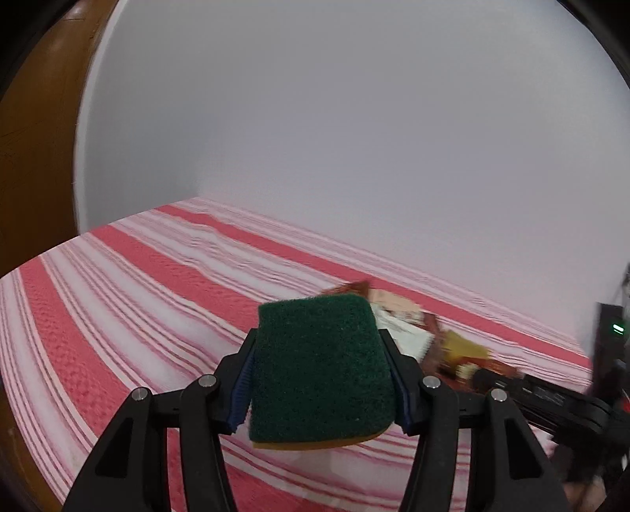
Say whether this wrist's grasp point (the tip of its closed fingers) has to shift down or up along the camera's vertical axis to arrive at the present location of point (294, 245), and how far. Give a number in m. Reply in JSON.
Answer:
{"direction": "up", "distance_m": 0.072}

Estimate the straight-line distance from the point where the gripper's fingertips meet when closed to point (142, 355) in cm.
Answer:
16.9

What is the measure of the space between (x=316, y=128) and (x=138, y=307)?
0.42m

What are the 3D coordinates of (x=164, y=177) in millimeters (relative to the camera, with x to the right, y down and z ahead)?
(-451, -261, 577)

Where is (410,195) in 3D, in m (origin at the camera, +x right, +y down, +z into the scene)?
(0.171, -0.128, 0.412)

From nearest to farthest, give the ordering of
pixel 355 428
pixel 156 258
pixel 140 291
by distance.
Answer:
pixel 355 428 < pixel 140 291 < pixel 156 258

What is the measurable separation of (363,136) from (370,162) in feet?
0.17

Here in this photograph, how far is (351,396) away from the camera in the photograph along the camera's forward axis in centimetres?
7.9

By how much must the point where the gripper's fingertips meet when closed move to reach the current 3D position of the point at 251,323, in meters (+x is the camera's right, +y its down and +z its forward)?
(-0.069, 0.026, 0.114)

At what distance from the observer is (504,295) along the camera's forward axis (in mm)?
417

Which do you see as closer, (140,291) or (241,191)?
(140,291)

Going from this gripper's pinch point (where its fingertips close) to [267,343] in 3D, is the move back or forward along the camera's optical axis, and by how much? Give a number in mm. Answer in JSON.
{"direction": "back", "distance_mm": 31}

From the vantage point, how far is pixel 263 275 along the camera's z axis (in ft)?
1.09

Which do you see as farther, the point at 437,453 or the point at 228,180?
the point at 228,180

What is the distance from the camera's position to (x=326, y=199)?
46.6cm

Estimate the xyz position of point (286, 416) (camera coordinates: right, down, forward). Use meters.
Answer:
(-0.012, 0.055, 0.076)

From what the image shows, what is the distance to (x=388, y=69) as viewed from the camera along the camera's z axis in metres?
0.32

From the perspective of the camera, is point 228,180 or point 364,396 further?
point 228,180

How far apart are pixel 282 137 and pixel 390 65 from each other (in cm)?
26.1

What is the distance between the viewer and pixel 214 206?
541mm

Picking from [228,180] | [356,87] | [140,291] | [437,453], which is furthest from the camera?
[228,180]

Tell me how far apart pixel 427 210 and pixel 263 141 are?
356 millimetres

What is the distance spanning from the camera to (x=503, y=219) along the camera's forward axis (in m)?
0.36

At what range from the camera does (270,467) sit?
0.391 feet

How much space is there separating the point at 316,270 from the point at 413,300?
0.527 ft

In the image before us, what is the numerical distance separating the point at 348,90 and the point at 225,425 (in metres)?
0.49

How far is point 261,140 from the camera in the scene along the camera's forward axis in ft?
1.49
